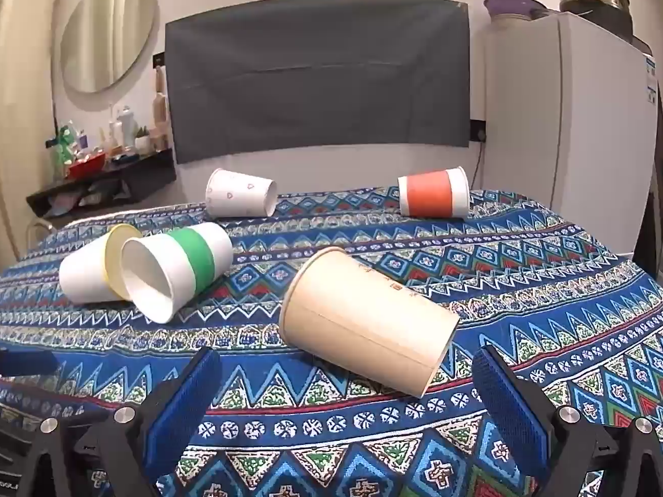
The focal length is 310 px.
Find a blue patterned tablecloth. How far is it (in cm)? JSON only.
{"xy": [572, 289], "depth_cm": 24.5}
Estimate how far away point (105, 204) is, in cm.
86.2
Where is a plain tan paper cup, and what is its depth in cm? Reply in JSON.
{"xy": [369, 325], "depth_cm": 15.1}
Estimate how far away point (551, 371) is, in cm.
16.2
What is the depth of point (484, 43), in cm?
87.9
